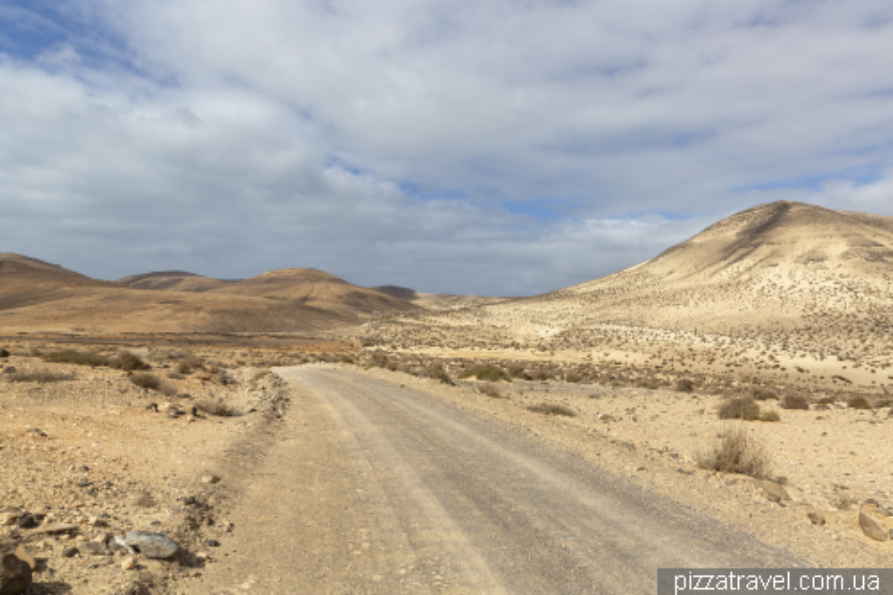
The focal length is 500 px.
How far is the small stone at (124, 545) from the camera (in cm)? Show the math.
Edge pixels: (108, 543), (136, 551)
Actual size ≈ 32.3 cm
Apparent size = √((136 - 108)² + (551 - 543)²) = 29 px
Depth = focal length · actual size / apparent size = 500 · 32.3 / 29 = 556.9 cm
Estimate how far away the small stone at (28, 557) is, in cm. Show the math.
Edge pixels: (16, 547), (38, 568)
Actual size ≈ 28.4 cm
Apparent size = √((38 - 16)² + (568 - 547)²) = 30 px
Depth = focal length · actual size / apparent size = 500 · 28.4 / 30 = 473.3 cm
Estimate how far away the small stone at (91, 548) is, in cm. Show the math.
Edge pixels: (77, 547), (110, 552)
Actual size ≈ 36.7 cm
Apparent size = √((110 - 77)² + (552 - 547)²) = 33 px
Depth = focal length · actual size / apparent size = 500 · 36.7 / 33 = 556.1 cm
